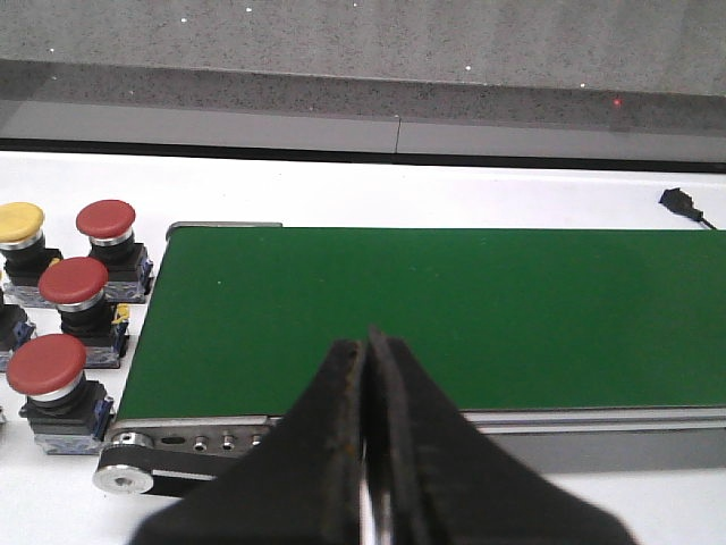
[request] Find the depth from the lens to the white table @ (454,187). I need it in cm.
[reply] about 56.4 cm
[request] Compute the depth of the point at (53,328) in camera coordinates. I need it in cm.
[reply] about 40.5 cm
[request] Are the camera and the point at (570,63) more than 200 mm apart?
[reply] yes
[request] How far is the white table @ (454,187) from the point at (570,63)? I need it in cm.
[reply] about 17.7 cm
